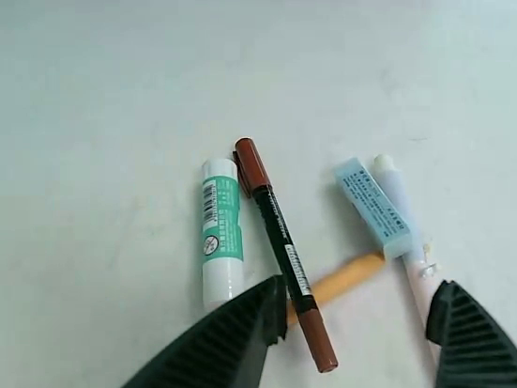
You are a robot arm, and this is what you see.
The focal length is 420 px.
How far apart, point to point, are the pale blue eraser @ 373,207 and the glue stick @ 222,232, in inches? 2.8
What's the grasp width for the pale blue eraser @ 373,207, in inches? 0.6
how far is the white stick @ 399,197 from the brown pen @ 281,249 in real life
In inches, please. 2.6
